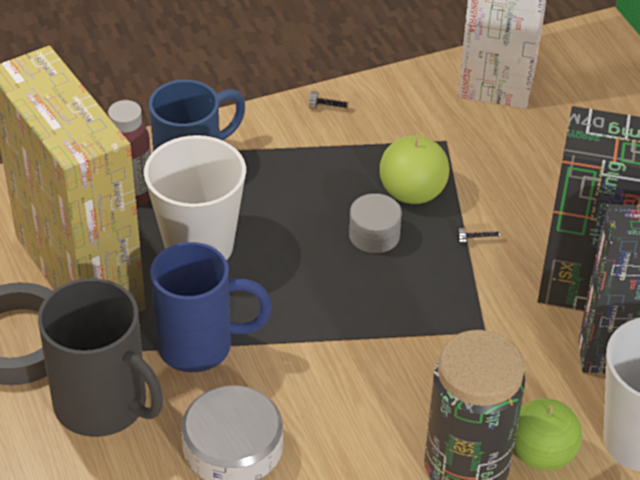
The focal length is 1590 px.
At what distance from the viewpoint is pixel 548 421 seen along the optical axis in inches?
51.43

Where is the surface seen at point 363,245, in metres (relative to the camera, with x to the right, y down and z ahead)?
(0.041, 0.005, 1.501)

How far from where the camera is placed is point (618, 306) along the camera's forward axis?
4.416 ft

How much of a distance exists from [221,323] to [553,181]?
1.312ft

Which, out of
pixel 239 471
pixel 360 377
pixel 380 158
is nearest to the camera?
pixel 239 471

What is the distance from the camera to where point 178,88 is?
60.89 inches

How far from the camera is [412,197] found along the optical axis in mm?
1523

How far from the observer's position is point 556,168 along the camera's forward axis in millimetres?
1593

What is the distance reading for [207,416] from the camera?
4.360ft

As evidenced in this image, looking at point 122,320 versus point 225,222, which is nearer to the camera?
point 122,320

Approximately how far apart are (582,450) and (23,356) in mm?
490

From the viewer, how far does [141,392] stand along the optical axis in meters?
1.358

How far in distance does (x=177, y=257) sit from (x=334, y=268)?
0.176m

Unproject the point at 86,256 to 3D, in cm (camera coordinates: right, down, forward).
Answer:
(-20.0, 1.4, 136.0)

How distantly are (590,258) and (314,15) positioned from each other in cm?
178.4

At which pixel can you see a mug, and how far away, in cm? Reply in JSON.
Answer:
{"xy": [102, 375], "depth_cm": 129.8}

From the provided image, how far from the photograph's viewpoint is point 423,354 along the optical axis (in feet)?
4.673

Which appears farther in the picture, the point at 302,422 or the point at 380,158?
the point at 380,158
